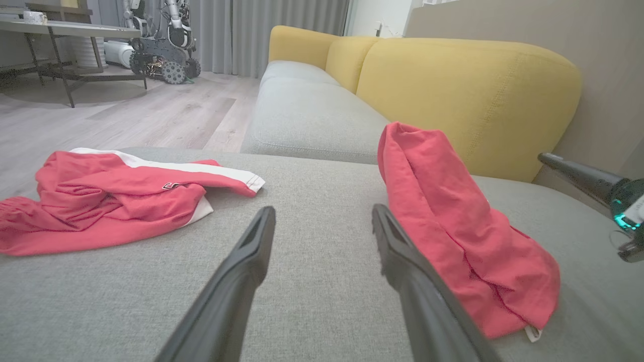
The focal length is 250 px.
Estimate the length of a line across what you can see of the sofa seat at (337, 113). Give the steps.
Actual size ≈ 51.1 cm
Edges: (256, 106), (383, 117)
Size in pixels = √((383 - 256)² + (117 - 106)²) = 127 px
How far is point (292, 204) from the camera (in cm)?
33.0
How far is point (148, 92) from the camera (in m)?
1.97
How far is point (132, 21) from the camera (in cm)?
254.7
